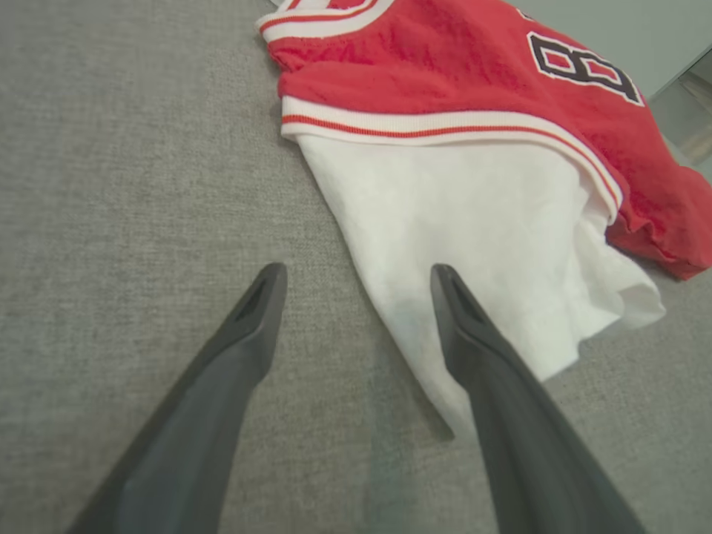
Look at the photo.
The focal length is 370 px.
point (58,121) depth estimate = 10.5 centimetres
point (63,417) depth estimate = 7.6 centimetres
point (345,173) depth estimate = 13.7 centimetres
point (395,179) depth estimate = 14.2 centimetres
point (337,71) depth estimate = 15.1 centimetres
point (480,354) depth estimate = 7.8 centimetres
depth to point (687,308) = 21.3 centimetres
